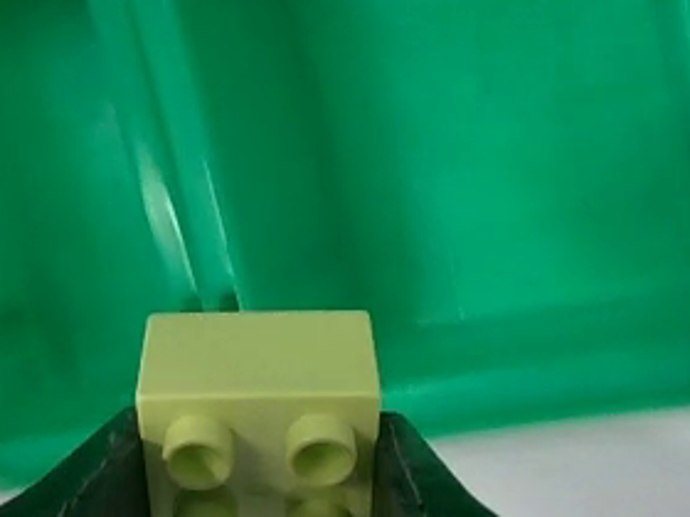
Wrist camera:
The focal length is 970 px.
How far does pixel (434, 284) lie from the point of view of this shot?
(1) 1.351 m (2) 2.936 m (3) 0.286 m (4) 0.622 m
Answer: (3)
Does the green tray near (136, 25) appear deeper in the image than pixel (639, 276)?
(1) Yes (2) No
Answer: (2)
Please estimate how far the green tray near (136, 25) lies from pixel (136, 348).
(1) 0.134 m (2) 0.065 m
Answer: (1)
Which has the larger distance to the camera, pixel (538, 377) or pixel (136, 348)?
(1) pixel (136, 348) (2) pixel (538, 377)
Answer: (1)
